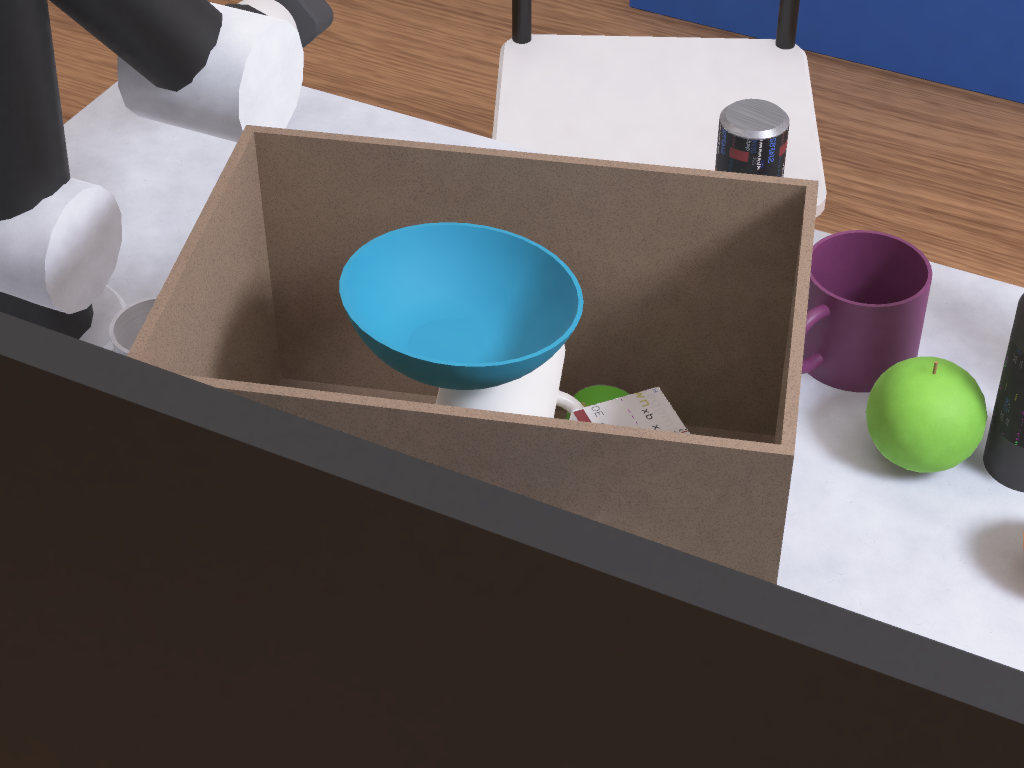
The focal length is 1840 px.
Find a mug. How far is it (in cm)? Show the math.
Position in the image: (863, 330)
Endpoints: (860, 391), (875, 231)
Size in pixels = √((875 - 860)² + (391 - 231)²) = 161 px
Physical size ≈ 12.2 cm
Depth = focal length × physical size / size in pixels = 1840 × 12.2 / 161 = 139.4 cm
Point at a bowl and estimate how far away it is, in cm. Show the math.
Position in the image: (460, 303)
Endpoints: (344, 306), (582, 306)
Size in pixels = 582 - 344 = 238 px
Physical size ≈ 14.7 cm
Depth = focal length × physical size / size in pixels = 1840 × 14.7 / 238 = 113.6 cm
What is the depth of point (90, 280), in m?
1.315
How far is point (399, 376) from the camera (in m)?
1.344
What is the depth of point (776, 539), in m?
1.030
